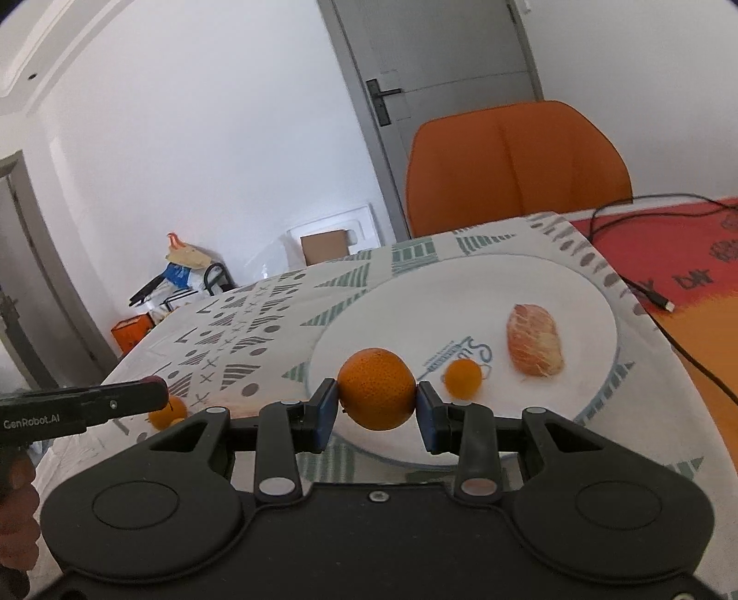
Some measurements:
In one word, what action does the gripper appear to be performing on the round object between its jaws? Grasping
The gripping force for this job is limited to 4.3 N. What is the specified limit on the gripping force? 4.3 N
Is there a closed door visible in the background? Yes, there is.
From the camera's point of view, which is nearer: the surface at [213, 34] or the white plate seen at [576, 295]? The white plate seen at [576, 295]
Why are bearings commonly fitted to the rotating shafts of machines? Bearings support the shaft and reduce friction as it turns.
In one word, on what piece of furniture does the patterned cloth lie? Table
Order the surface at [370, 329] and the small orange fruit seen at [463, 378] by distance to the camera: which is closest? The small orange fruit seen at [463, 378]
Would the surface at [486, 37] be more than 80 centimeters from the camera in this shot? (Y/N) Y
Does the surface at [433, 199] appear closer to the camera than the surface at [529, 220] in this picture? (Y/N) N
